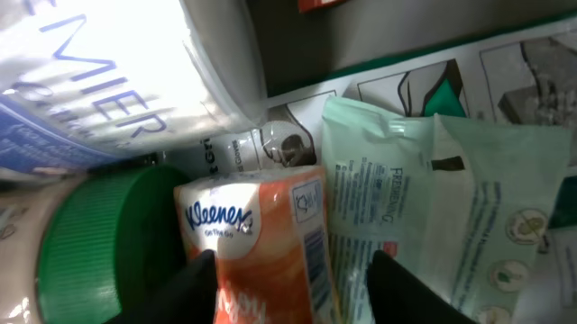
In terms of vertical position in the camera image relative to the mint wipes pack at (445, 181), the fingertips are further down.
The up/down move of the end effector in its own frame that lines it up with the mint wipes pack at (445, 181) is 1.0 inches up.
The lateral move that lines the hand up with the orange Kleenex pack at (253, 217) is 0.4 inches to the left.
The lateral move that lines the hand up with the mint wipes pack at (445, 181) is 2.1 inches to the right.
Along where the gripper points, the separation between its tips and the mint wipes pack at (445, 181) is 0.5 inches.
